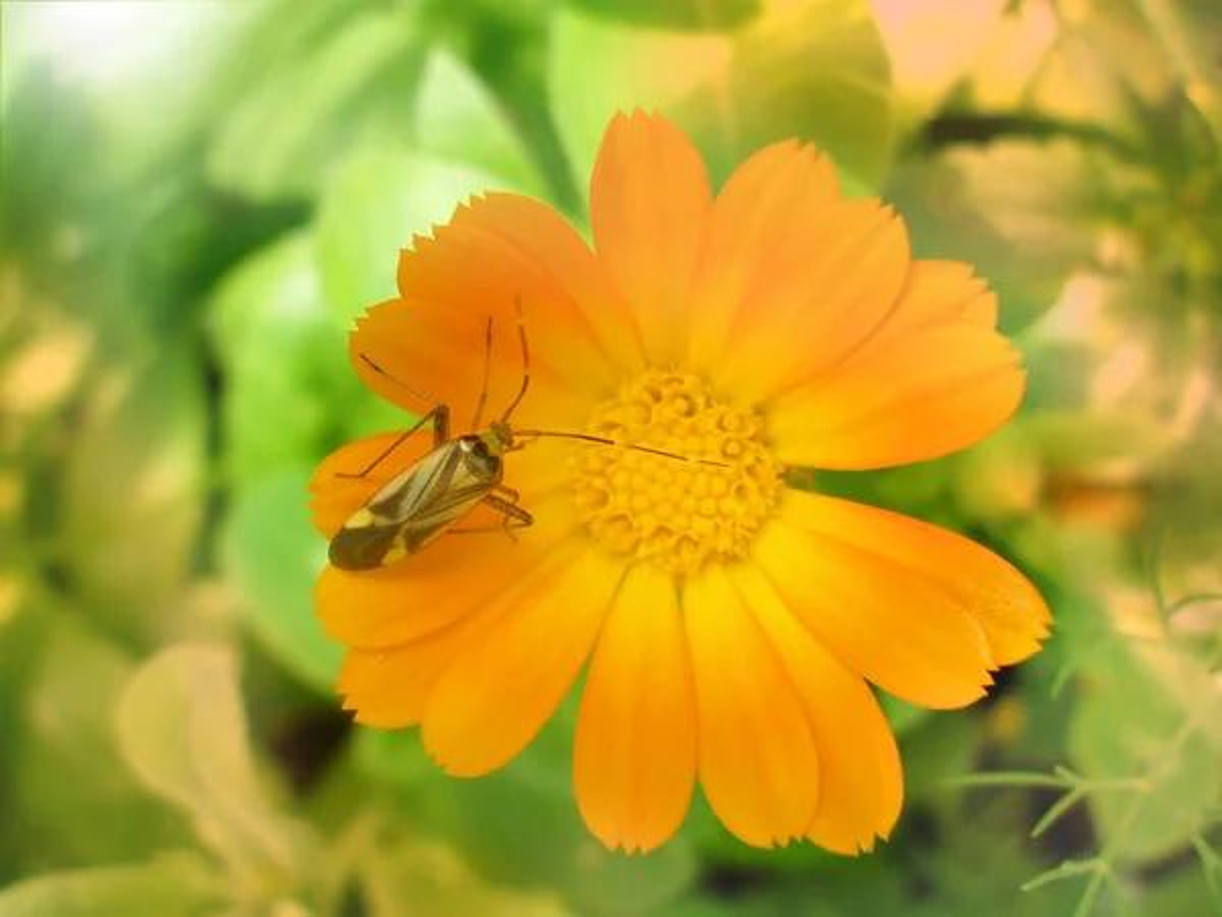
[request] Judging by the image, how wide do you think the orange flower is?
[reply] It's about 2.9 cm across.
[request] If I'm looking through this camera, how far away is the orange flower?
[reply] Around 7.2 cm.
